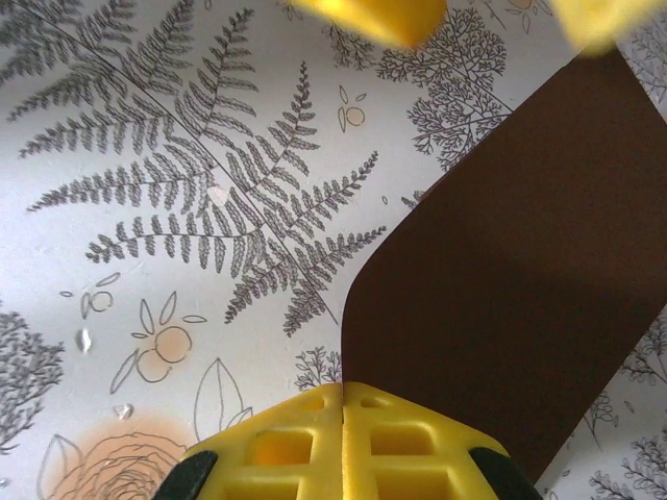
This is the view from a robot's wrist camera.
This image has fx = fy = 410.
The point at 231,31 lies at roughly 15cm from the camera.
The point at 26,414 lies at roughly 11cm from the camera.
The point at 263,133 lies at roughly 14cm from the camera.
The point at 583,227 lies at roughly 15cm from the camera.
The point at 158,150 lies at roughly 13cm from the camera.
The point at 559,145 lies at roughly 16cm from the camera.
